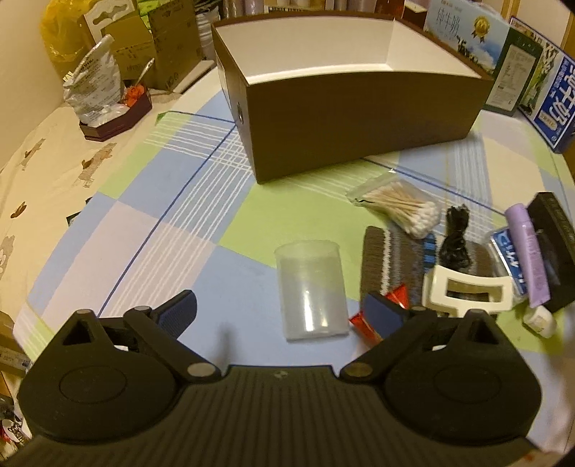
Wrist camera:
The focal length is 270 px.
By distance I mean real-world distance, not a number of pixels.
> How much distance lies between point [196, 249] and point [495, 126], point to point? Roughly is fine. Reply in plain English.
Around 54 cm, point to point.
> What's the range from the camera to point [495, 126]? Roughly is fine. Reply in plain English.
I'd estimate 36 cm.
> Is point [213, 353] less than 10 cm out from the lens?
No
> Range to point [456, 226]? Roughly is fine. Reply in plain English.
I'd say 23 cm.
